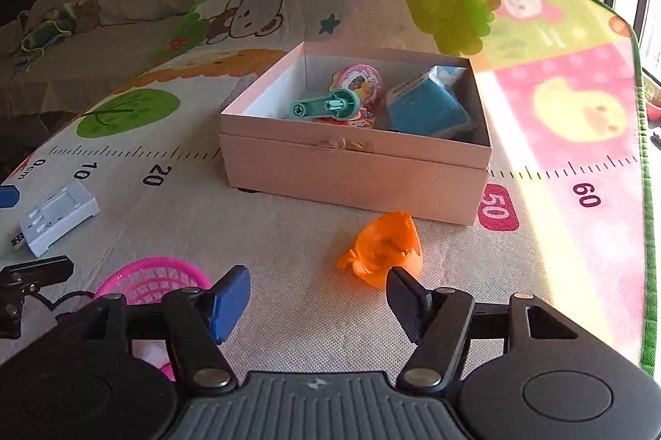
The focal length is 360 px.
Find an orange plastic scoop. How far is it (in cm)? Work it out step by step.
Position in the image: (384, 243)
Opposite edges: (336, 266), (419, 239)
Apparent size = sqrt((419 - 336)**2 + (266 - 239)**2) = 87 px
Actual size ~ 5.7 cm
Depth = focal length * actual size / apparent size = 360 * 5.7 / 87 = 23.6 cm
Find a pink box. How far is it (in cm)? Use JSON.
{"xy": [351, 171], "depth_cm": 25.1}
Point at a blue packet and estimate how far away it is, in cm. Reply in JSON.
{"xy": [430, 102], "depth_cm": 29.8}
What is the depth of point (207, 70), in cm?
52.7
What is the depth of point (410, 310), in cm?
9.7
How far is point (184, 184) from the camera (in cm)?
30.9
